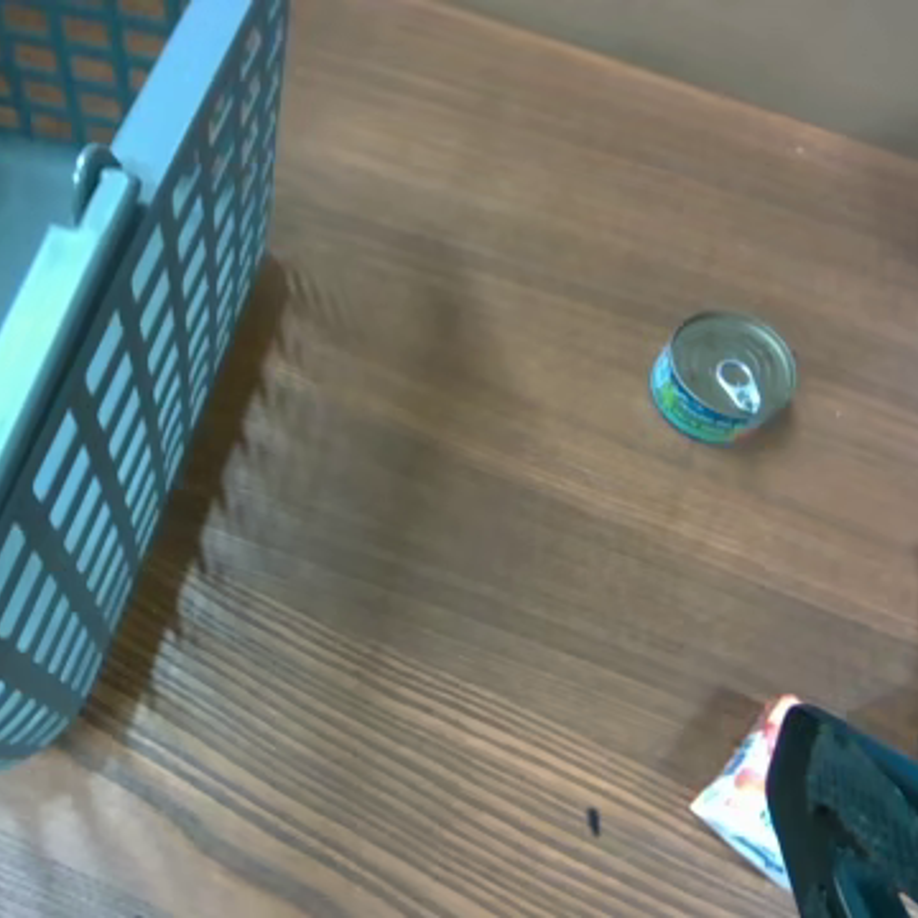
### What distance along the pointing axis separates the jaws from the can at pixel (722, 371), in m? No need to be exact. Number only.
0.38

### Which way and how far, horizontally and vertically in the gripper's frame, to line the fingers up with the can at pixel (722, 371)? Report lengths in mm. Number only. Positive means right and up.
211, -92

